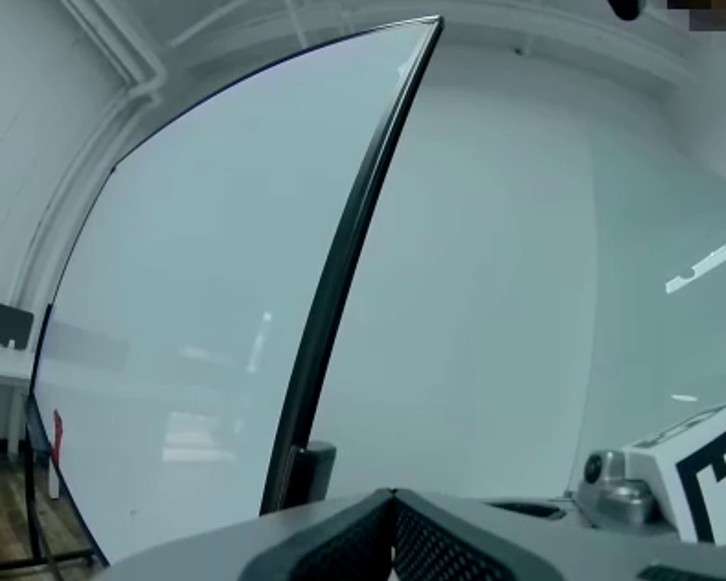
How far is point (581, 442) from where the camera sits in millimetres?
505

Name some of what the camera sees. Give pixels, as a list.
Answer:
- whiteboard [203, 306]

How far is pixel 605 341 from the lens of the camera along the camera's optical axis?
0.585m

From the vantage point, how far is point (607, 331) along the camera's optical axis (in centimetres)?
59.2

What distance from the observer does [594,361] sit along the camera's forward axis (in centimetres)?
57.5

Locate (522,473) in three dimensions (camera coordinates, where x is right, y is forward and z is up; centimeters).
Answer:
(40.1, 52.5, -44.5)

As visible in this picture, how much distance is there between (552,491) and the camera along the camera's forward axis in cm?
47.4

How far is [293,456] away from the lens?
0.149 m

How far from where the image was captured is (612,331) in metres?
0.587

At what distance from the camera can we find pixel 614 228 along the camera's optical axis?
0.691 meters
